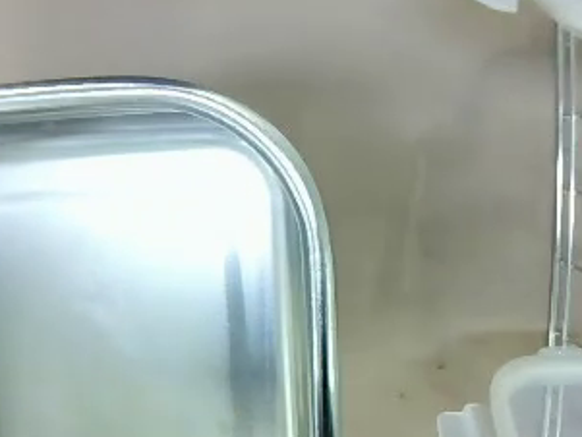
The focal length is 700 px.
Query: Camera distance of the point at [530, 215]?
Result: 34.1 centimeters
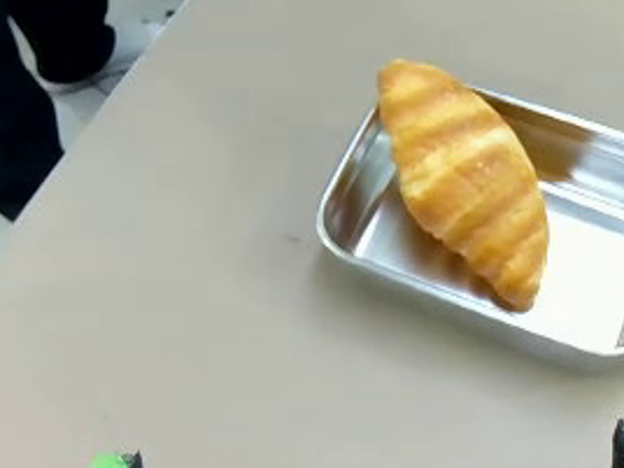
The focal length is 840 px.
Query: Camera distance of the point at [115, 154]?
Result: 53.8 centimeters
